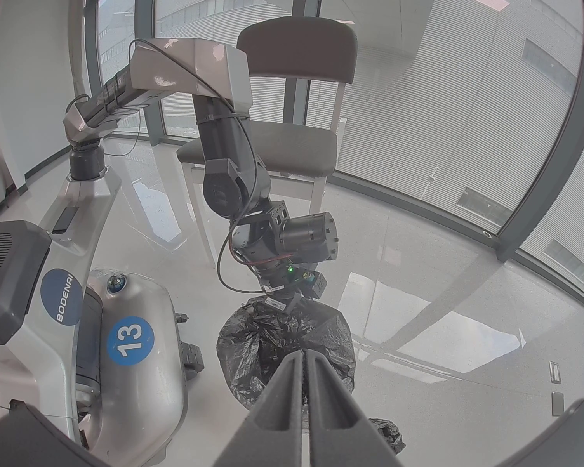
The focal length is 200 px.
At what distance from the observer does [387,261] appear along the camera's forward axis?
0.80 m

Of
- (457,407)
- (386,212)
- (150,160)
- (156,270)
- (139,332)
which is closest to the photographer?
(139,332)

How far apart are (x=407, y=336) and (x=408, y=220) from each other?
0.69 metres

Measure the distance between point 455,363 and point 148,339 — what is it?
34.21 inches

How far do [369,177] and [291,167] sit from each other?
0.92 meters

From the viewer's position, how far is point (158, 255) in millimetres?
730

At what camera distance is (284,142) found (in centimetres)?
47.8

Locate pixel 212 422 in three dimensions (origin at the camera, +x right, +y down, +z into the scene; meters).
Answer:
(-0.206, 0.463, 0.355)

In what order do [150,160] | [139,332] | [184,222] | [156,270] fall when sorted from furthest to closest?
[150,160] → [184,222] → [156,270] → [139,332]

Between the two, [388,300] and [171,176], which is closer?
[388,300]

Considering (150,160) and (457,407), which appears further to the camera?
(150,160)

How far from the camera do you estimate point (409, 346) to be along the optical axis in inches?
20.98

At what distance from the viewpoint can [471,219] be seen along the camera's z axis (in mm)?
985

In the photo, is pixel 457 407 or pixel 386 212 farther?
pixel 386 212

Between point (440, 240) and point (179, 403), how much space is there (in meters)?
1.23

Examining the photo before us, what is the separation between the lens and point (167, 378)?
24.8 centimetres

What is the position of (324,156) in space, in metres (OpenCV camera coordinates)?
(0.069, -0.169, 0.426)

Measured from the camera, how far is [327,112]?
1080 mm

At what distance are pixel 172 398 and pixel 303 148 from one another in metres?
0.55

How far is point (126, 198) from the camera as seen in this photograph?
39.62 inches

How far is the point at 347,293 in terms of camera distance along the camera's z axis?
67.8cm

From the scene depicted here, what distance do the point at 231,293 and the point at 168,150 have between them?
1.51m

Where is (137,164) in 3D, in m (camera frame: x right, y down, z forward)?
(-1.215, -0.555, 1.321)
